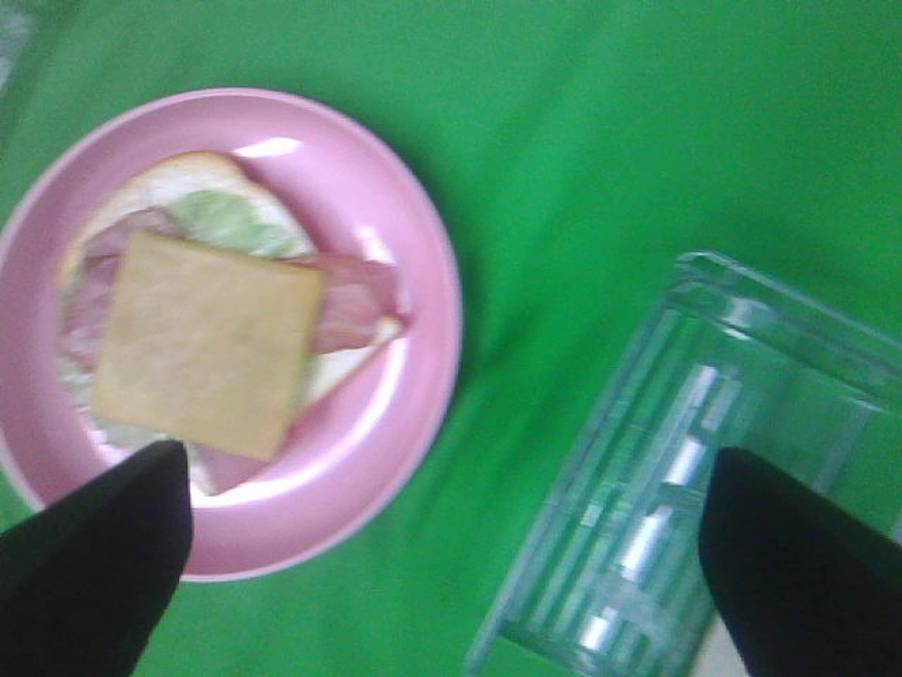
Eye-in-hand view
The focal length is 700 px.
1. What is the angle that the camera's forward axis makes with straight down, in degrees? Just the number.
3
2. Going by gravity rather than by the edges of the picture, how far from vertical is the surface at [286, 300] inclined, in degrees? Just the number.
84
